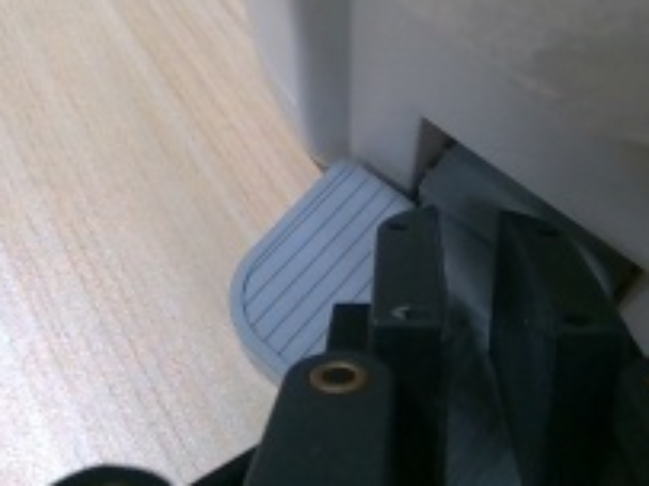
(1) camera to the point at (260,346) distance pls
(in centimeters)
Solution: approximately 11.1 cm
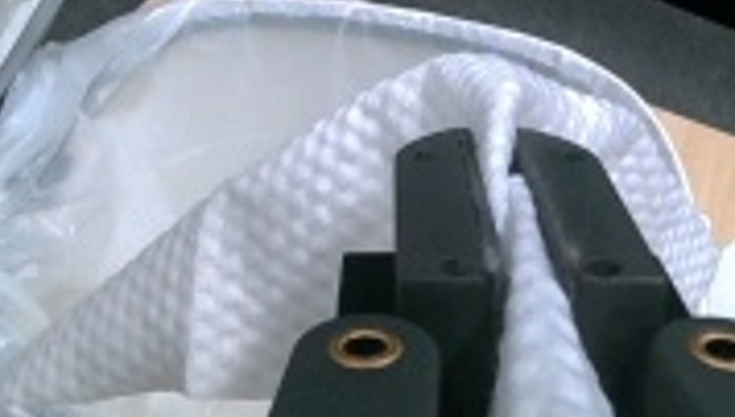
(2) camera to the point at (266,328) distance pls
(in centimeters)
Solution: approximately 14.7 cm
